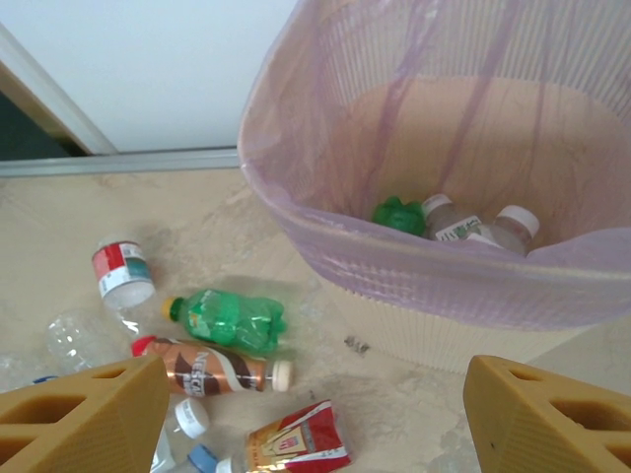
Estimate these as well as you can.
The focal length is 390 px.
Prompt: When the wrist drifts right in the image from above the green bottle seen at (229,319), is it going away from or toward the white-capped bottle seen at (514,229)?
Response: toward

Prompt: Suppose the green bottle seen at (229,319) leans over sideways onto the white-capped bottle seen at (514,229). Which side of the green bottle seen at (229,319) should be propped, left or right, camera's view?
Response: right

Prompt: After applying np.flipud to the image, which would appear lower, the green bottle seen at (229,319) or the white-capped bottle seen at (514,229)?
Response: the white-capped bottle

